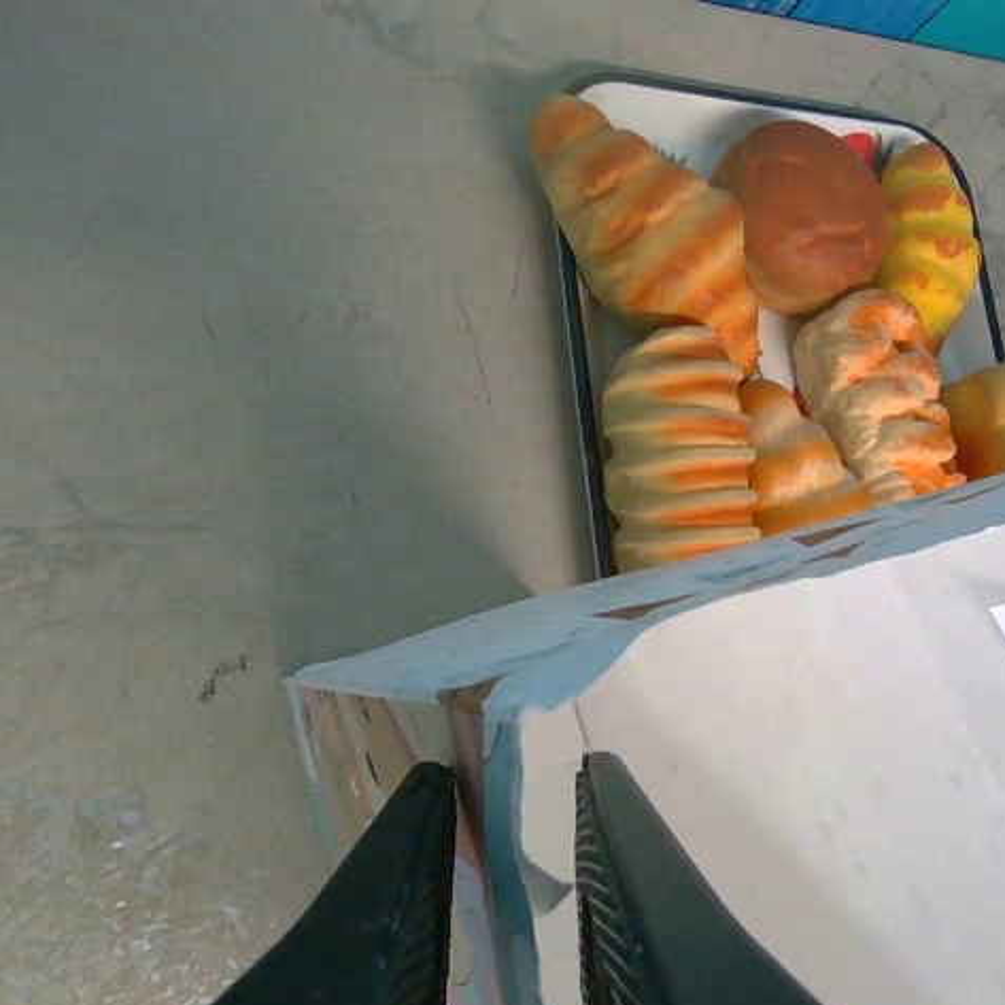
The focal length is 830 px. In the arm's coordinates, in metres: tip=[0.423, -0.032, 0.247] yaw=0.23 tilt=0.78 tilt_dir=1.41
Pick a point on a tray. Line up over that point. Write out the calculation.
Tray: pixel (585, 426)
Where the gripper would land: (301, 741)
Offset right in the picture ≈ 0.113 m
Offset up in the picture ≈ 0.130 m
Picture right, in the arm's axes = (cos(yaw), sin(yaw)) = (cos(0.23), sin(0.23)) = (0.974, 0.228)
Picture up, in the arm's axes = (-sin(yaw), cos(yaw)) = (-0.228, 0.974)
Move = offset right × picture right + offset up × picture up = 0.113 × (0.974, 0.228) + 0.130 × (-0.228, 0.974) = (0.080, 0.152) m
Target = tip + move = (0.423, -0.032) + (0.080, 0.152) = (0.503, 0.120) m
Distance to move = √(0.080² + 0.152²) = 0.172 m
Lined up already (within 0.02 m)? 0.172 ≥ 0.02, so no
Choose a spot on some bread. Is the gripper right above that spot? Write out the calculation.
Bread: pixel (678, 415)
Where the gripper would land: (301, 741)
Offset right in the picture ≈ 0.137 m
Offset up in the picture ≈ 0.124 m
Picture right, in the arm's axes = (cos(yaw), sin(yaw)) = (cos(0.23), sin(0.23)) = (0.974, 0.228)
Picture up, in the arm's axes = (-sin(yaw), cos(yaw)) = (-0.228, 0.974)
Move = offset right × picture right + offset up × picture up = 0.137 × (0.974, 0.228) + 0.124 × (-0.228, 0.974) = (0.105, 0.152) m
Target = tip + move = (0.423, -0.032) + (0.105, 0.152) = (0.528, 0.120) m
Distance to move = √(0.105² + 0.152²) = 0.185 m
Lined up (within 0.02 m)? 0.185 ≥ 0.02, so no
